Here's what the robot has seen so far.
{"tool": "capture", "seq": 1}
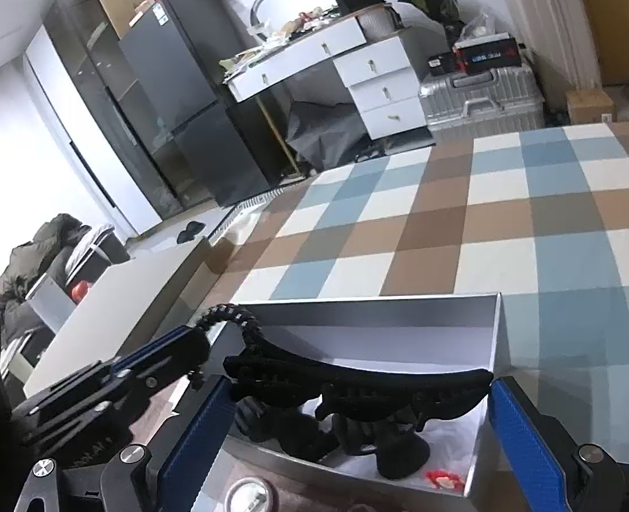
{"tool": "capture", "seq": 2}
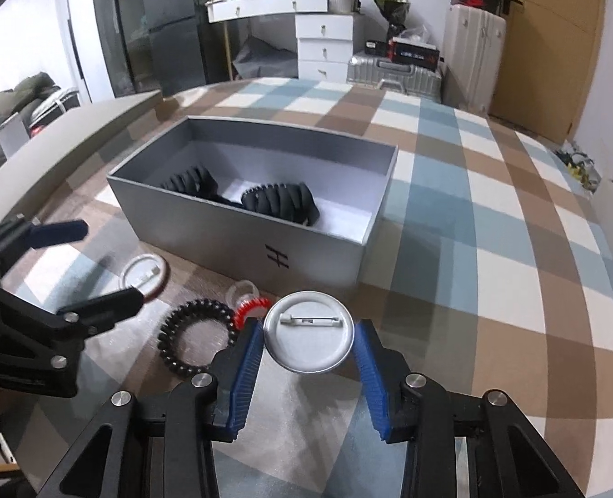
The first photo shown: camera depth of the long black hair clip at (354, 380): 10.9 cm
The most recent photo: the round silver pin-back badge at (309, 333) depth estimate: 12.4 cm
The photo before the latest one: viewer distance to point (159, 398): 32.1 cm
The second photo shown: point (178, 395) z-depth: 6.8 cm
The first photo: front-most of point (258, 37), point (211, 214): point (258, 37)
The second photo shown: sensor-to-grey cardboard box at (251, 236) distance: 13.5 cm
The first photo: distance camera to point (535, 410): 7.7 cm
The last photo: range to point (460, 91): 117.2 cm
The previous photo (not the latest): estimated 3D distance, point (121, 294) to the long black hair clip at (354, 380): 50.7 cm
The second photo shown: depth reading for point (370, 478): 9.8 cm
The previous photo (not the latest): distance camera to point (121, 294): 50.1 cm
